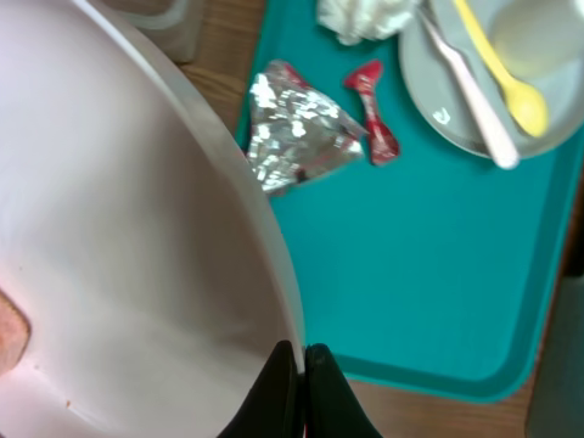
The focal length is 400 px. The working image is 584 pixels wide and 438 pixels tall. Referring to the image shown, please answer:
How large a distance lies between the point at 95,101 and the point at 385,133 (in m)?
0.274

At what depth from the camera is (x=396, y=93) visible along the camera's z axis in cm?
34.9

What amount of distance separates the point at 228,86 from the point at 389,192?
0.170 metres

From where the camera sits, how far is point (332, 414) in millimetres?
61

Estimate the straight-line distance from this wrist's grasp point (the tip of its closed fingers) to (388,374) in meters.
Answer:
0.286

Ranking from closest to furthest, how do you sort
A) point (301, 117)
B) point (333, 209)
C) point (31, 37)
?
point (31, 37), point (301, 117), point (333, 209)

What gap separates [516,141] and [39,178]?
14.36 inches

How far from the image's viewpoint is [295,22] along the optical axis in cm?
34.5

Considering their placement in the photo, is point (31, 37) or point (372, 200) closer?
point (31, 37)

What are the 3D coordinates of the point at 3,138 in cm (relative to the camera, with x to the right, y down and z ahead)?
(-7.3, -2.1, 10.1)

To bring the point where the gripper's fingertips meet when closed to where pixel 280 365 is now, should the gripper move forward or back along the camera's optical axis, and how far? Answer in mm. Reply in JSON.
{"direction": "back", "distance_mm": 17}

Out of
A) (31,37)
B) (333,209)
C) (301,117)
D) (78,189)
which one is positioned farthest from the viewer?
(333,209)

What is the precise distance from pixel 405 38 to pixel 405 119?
6.7 centimetres

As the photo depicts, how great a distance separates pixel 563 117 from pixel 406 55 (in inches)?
6.09

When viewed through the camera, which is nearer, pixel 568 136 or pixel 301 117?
pixel 301 117

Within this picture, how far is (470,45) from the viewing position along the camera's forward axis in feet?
1.098

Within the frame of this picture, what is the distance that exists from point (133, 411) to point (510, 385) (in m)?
0.339

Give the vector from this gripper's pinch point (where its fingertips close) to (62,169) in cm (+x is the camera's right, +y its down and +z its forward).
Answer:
(-6.1, -4.7, 0.9)

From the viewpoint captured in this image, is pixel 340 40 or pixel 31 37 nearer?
pixel 31 37

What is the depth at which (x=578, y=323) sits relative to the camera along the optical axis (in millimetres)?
336

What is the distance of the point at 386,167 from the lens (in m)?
0.351

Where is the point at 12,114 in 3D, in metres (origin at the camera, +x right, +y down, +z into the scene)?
(-0.068, -0.025, 0.098)

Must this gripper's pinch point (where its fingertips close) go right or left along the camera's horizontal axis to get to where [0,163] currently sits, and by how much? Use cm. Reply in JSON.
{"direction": "left", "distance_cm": 7.8}

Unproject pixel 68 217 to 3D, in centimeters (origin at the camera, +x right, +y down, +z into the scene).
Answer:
(-6.2, 0.0, 11.1)

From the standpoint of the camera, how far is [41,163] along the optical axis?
104 mm

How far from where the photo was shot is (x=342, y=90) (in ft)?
1.140

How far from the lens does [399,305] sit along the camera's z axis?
35.3 cm
